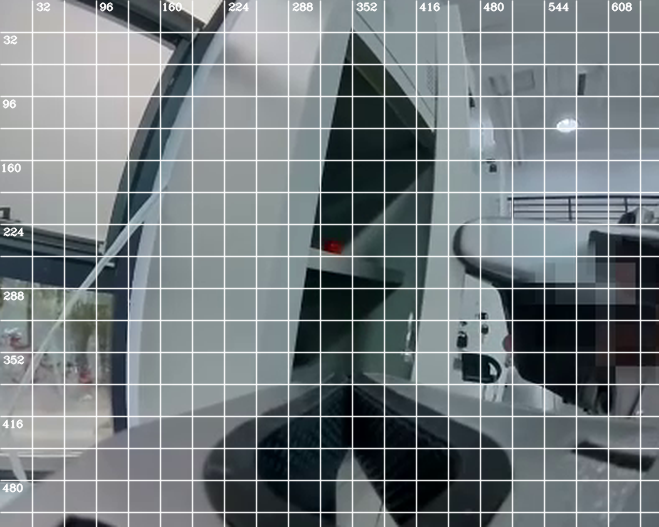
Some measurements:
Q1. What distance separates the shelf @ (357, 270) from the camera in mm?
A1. 307

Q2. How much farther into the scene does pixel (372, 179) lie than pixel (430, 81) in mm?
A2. 145

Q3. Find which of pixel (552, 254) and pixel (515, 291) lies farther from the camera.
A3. pixel (515, 291)

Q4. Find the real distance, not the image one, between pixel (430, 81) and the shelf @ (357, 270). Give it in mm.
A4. 331

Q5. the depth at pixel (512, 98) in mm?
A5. 3739

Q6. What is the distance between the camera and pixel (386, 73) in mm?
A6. 240

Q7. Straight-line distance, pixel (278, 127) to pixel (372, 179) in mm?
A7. 338

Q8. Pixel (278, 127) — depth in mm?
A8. 172

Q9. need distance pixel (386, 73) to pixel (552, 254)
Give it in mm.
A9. 265

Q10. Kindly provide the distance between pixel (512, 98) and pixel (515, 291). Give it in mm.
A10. 6046

